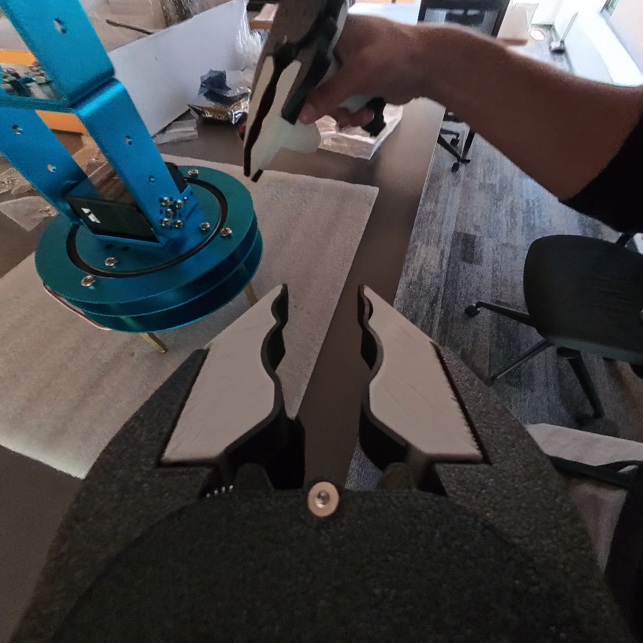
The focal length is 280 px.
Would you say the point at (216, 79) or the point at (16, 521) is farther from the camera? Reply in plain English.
As for the point at (216, 79) and the point at (16, 521), the farther away is the point at (216, 79).
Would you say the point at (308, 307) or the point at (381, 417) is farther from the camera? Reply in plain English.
As for the point at (308, 307) and the point at (381, 417), the farther away is the point at (308, 307).
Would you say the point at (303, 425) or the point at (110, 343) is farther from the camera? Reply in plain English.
As for the point at (303, 425) and the point at (110, 343), the farther away is the point at (110, 343).
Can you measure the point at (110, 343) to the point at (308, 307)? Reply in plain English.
The distance from the point at (110, 343) to the point at (308, 307) is 5.8 inches.
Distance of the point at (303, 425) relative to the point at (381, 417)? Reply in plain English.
Going straight from the point at (381, 417) to the point at (303, 425) covers 4.5 inches.
